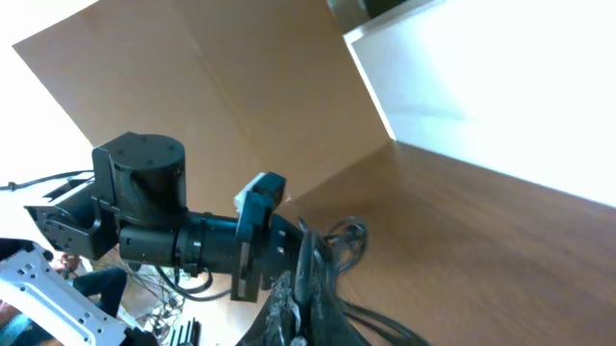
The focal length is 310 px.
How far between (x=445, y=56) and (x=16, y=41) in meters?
1.04

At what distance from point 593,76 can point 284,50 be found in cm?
74.7

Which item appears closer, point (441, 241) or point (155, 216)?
point (155, 216)

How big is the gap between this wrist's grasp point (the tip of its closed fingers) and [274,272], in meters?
0.20

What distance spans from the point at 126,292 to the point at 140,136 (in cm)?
262.5

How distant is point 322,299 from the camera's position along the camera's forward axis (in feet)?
0.24

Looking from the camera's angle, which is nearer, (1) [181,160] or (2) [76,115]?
(1) [181,160]

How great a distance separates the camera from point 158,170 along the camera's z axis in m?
0.25

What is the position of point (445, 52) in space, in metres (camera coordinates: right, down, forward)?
(0.276, -0.239, 0.614)

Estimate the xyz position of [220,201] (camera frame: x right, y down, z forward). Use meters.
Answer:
(-0.272, 0.092, 1.006)

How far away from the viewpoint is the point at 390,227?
683mm

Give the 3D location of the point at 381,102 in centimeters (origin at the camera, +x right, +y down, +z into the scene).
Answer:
(24.6, -22.8, 100.8)

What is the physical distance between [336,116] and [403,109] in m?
0.23

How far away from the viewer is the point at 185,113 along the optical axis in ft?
3.04

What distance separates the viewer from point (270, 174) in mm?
383

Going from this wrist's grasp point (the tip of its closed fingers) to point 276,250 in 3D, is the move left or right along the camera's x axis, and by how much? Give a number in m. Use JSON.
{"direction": "left", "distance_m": 0.027}

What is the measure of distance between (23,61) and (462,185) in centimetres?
112.9

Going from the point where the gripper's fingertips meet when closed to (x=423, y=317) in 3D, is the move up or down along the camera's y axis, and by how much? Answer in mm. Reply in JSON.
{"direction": "down", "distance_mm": 179}

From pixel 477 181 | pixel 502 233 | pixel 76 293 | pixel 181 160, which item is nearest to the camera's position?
pixel 181 160

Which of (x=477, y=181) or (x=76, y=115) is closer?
(x=477, y=181)

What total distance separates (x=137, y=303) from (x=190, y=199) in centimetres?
196.6

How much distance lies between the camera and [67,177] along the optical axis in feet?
1.10

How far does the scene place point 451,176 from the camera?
0.73 m

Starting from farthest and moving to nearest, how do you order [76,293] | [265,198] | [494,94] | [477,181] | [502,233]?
[477,181], [494,94], [502,233], [76,293], [265,198]

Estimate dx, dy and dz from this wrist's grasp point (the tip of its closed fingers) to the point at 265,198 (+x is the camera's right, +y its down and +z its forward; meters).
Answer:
(-0.039, -0.010, 0.214)

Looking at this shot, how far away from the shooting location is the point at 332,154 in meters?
1.05

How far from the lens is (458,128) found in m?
0.71
